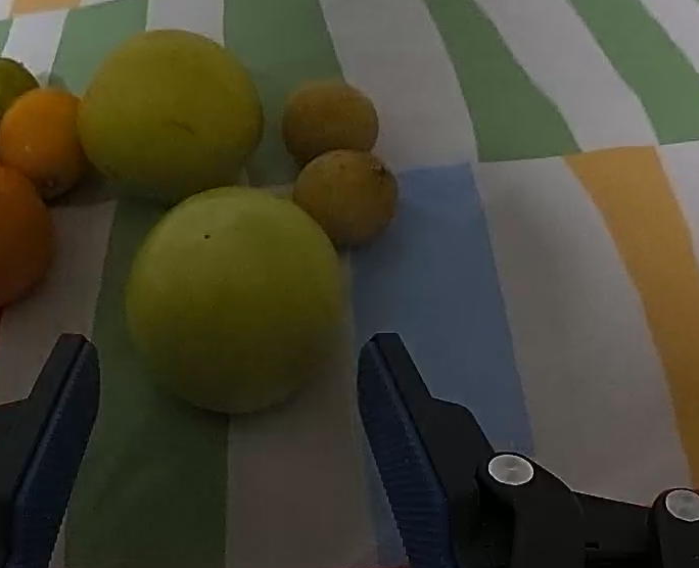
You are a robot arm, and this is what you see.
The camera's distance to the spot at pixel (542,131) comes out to twenty centimetres.
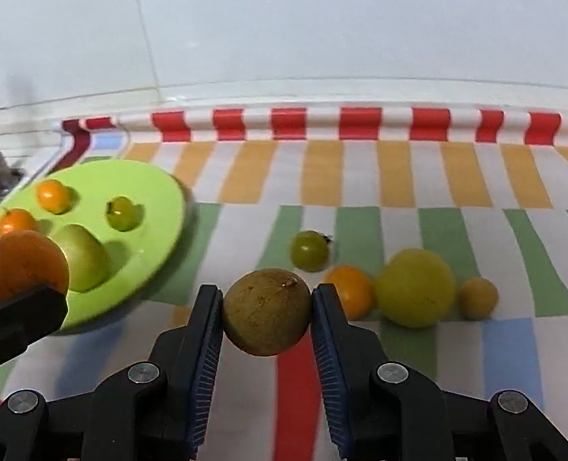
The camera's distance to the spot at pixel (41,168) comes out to forty-five centimetres.
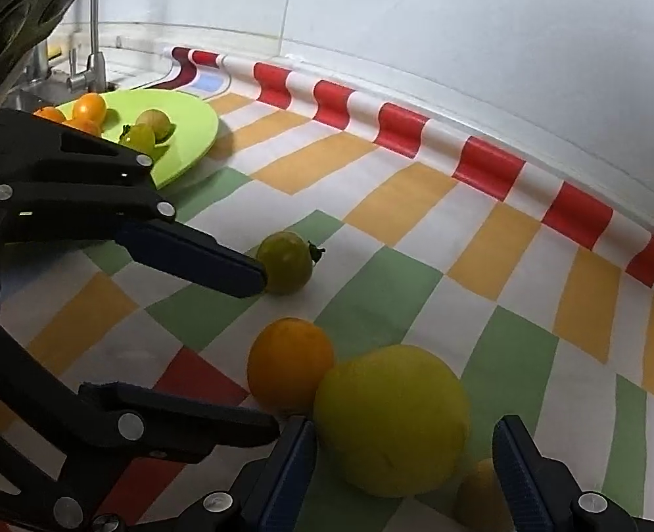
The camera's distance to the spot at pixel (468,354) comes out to seventeen centimetres.
